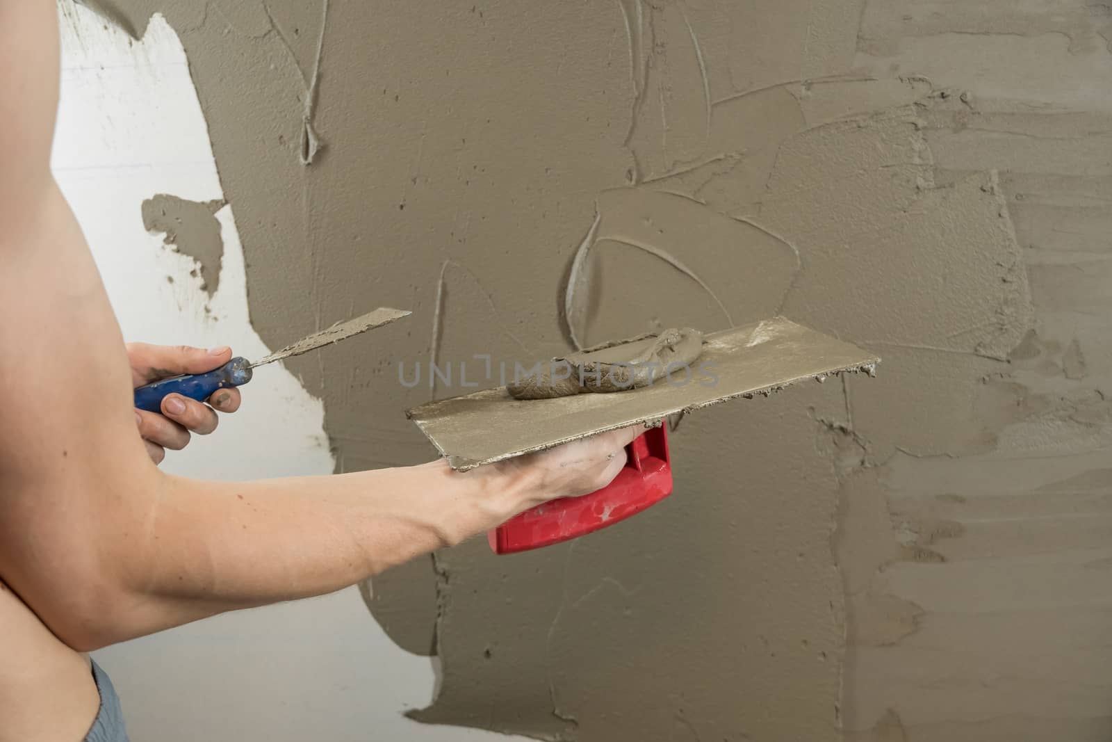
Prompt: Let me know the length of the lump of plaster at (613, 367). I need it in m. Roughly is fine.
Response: I make the lump of plaster at (613, 367) about 0.13m.

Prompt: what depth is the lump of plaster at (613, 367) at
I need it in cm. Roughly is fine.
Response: I'd estimate 63cm.

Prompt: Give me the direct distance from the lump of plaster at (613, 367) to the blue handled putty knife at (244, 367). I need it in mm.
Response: ~238mm

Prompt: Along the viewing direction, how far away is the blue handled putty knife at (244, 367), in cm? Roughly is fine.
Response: Its depth is about 63cm.

